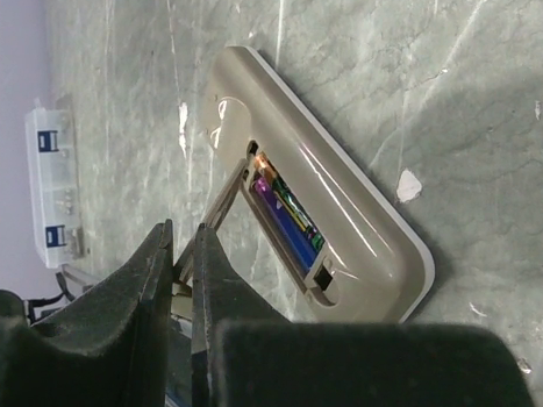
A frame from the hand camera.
foreground pick, the spot at pixel (302, 38) vs the spot at pixel (462, 308) ... spot at pixel (462, 308)
farther from viewpoint the spot at pixel (494, 113) vs the spot at pixel (290, 23) ... spot at pixel (290, 23)
the spot at pixel (300, 33) depth value (centimetres) ... 19.3
larger camera distance the spot at pixel (193, 106) or the spot at pixel (44, 127) ... spot at pixel (44, 127)
